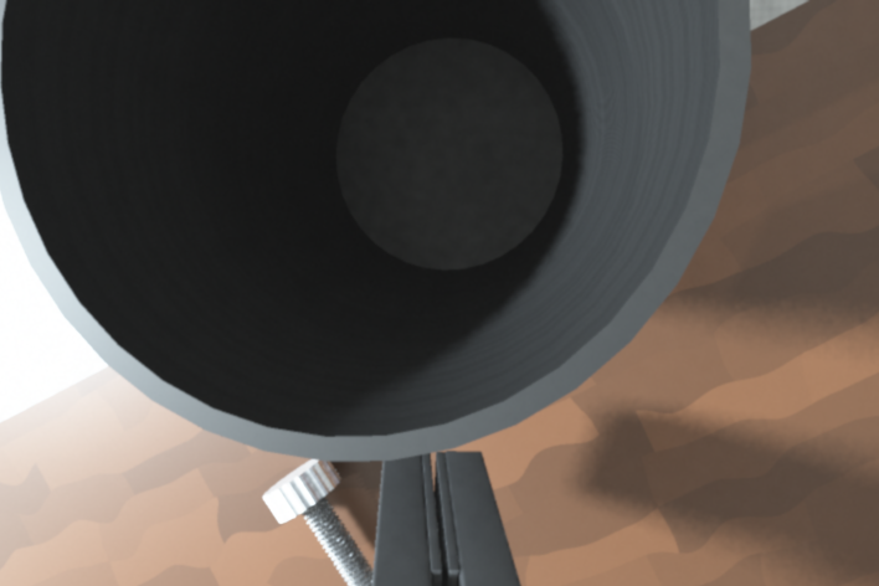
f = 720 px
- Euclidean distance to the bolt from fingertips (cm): 4.8
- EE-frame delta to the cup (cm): left: 1.5, up: 5.1 and forward: 5.6
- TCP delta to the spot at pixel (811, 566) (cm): right: 9.4, down: 3.2 and forward: 1.4
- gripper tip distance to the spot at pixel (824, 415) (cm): 9.9
